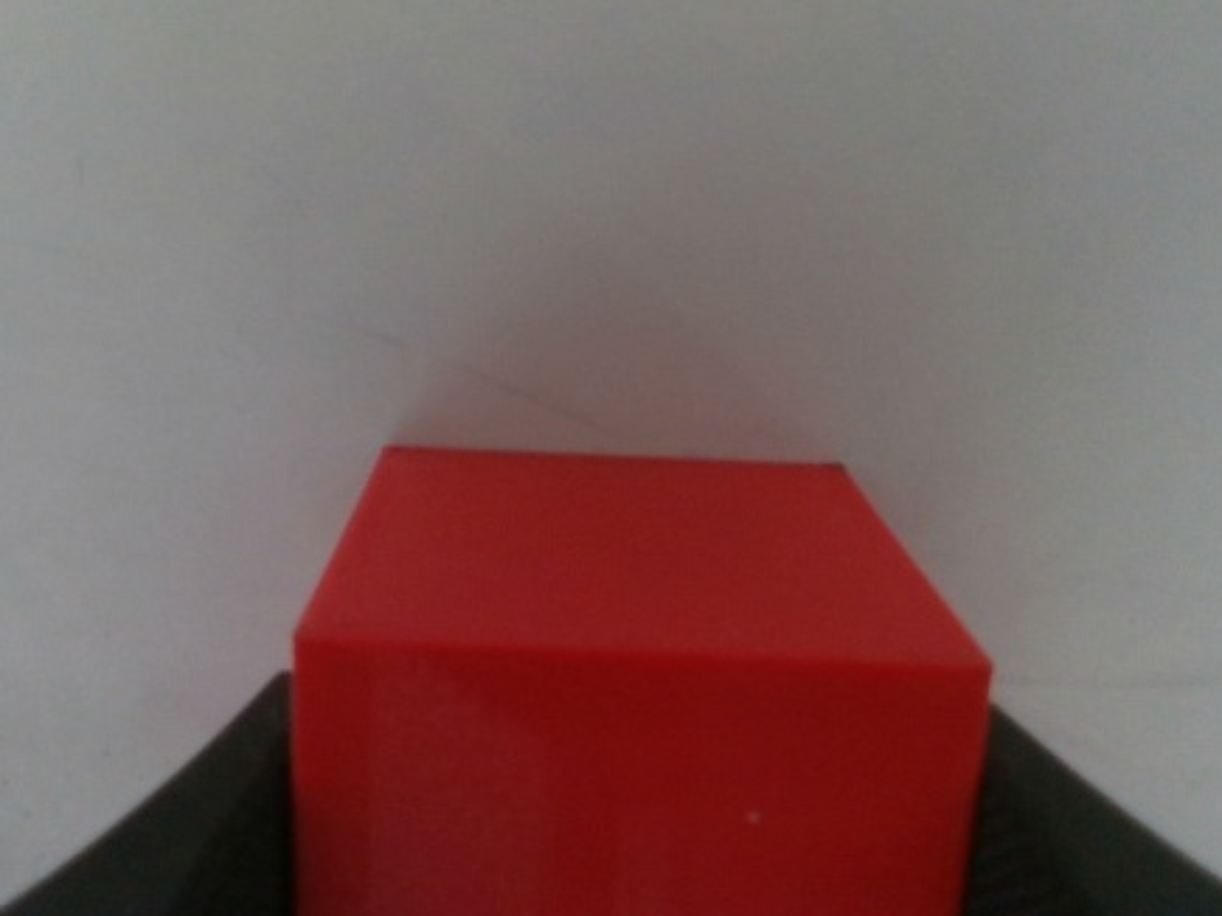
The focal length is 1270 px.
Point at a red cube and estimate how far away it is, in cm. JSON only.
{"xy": [639, 684], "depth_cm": 9.0}
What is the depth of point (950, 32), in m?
0.13
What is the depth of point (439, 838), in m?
0.09
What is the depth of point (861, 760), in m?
0.09
